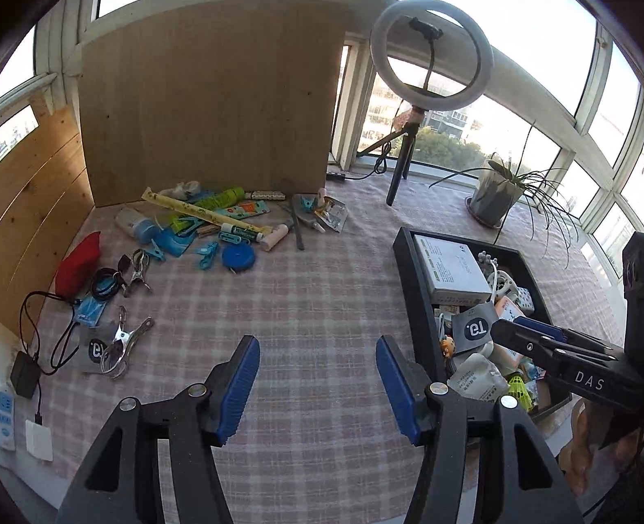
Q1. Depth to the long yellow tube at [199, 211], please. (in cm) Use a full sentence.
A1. From where the picture was taken, the long yellow tube at [199, 211] is about 38.4cm away.

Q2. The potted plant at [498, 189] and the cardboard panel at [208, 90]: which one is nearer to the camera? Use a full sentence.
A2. In this photo, of the potted plant at [498, 189] and the cardboard panel at [208, 90], the one closer to the camera is the cardboard panel.

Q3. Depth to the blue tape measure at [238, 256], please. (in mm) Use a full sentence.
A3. Measured from the camera, the blue tape measure at [238, 256] is 363mm away.

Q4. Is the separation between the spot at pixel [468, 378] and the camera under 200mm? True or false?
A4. False

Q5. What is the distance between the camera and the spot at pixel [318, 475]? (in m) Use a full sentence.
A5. The distance between the lens and the spot at pixel [318, 475] is 0.199m.

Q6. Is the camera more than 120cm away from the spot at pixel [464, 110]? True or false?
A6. False

